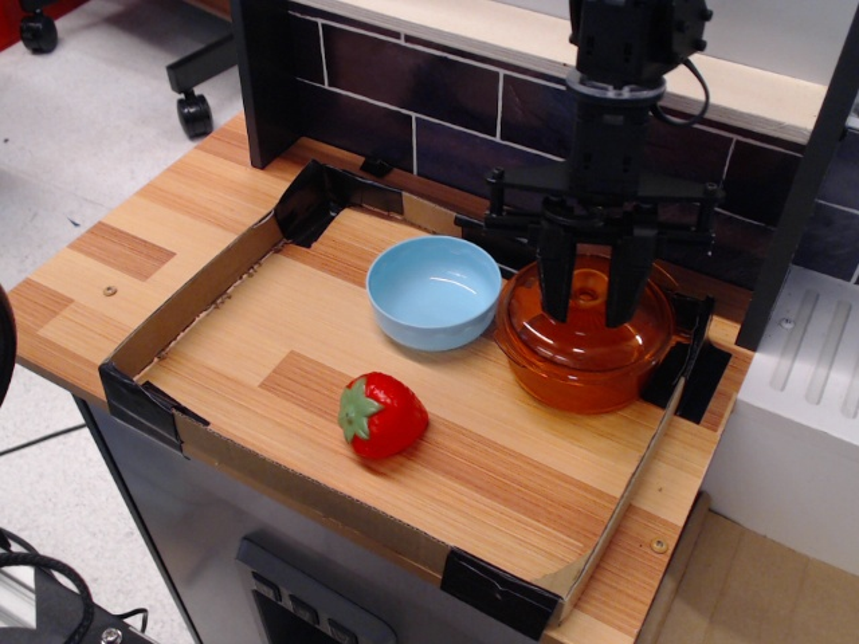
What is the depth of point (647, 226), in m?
0.35
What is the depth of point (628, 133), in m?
0.33
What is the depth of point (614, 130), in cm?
33.2
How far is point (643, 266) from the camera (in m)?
0.36
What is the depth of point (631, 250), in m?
0.35
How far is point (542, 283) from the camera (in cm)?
37.2
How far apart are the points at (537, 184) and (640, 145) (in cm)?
4.6
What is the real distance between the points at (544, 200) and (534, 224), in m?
0.01
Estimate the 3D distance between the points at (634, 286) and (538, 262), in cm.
4.4
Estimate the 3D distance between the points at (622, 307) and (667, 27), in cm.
12.3
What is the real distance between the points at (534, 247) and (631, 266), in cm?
4.3
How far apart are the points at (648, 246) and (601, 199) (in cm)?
3.0
